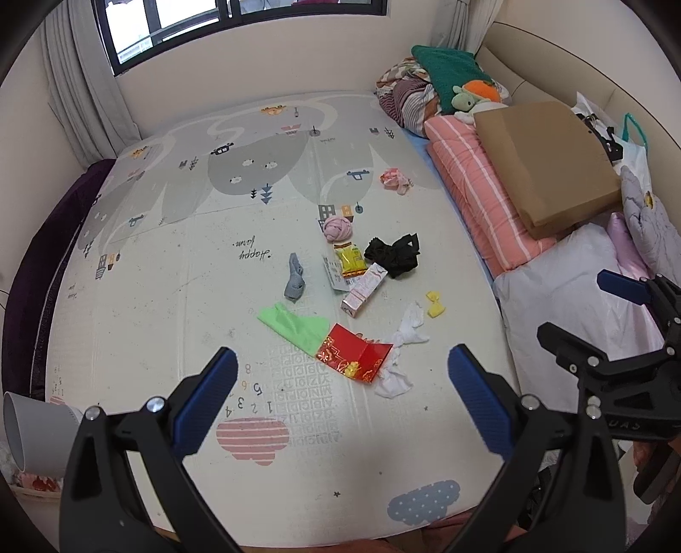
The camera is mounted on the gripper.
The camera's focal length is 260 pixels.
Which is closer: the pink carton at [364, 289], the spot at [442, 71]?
The pink carton at [364, 289], I think.
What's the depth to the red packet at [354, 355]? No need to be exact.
It's about 531 mm away.
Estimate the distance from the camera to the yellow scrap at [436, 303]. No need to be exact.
Roughly 590 mm from the viewpoint.
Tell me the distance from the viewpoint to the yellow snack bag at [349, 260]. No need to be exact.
It's about 617 mm away.
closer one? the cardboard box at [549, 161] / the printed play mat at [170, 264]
The cardboard box is closer to the camera.
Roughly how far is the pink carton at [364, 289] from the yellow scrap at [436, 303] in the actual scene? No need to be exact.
The distance is about 181 mm.
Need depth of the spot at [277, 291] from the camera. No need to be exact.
It's about 603 mm away.
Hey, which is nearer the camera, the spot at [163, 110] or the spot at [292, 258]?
The spot at [292, 258], I think.
